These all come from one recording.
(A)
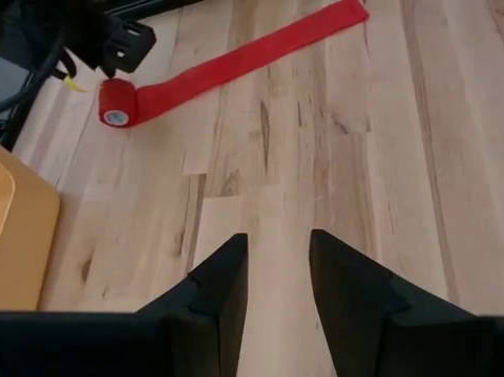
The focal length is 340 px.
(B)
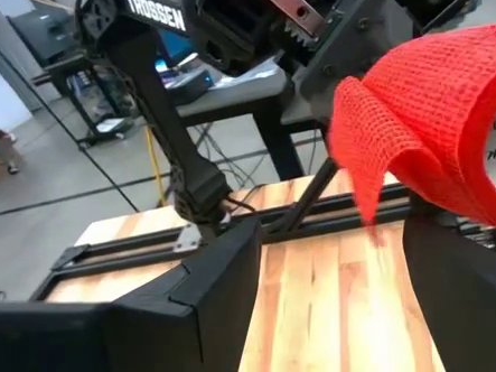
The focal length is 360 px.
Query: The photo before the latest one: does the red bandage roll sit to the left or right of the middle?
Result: left
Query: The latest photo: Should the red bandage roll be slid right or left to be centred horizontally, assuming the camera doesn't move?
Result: left
